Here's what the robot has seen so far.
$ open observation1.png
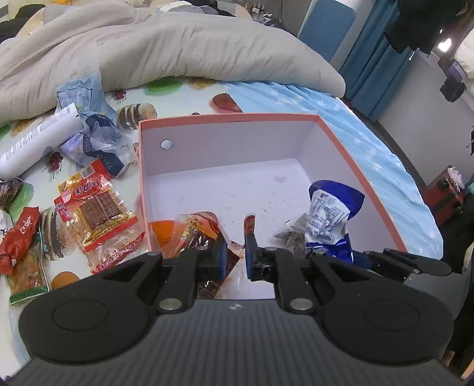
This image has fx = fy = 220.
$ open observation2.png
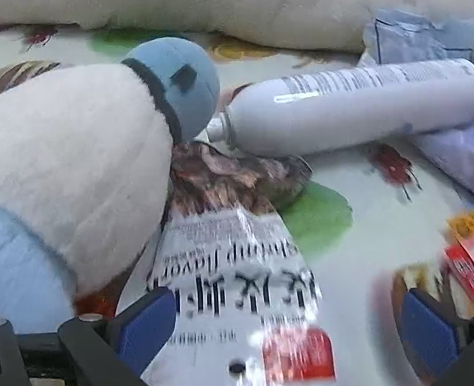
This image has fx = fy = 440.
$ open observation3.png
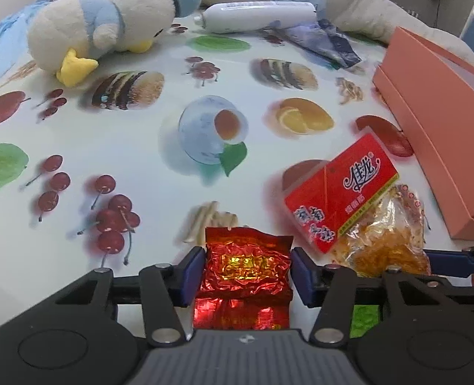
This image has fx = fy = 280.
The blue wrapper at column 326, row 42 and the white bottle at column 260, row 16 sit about 0.128 meters from each other.
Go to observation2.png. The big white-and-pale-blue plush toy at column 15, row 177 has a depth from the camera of 0.150 meters.
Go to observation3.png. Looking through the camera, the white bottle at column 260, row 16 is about 0.423 meters away.
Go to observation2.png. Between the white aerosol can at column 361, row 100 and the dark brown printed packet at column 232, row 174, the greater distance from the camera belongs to the white aerosol can.
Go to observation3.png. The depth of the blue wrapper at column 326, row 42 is 0.420 meters.
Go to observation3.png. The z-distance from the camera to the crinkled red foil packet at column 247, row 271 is 0.145 meters.
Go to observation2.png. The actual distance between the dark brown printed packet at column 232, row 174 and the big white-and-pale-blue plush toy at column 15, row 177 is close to 0.131 meters.
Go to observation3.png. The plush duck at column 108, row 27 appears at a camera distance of 0.258 meters.
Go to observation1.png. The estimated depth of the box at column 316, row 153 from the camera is 0.396 meters.
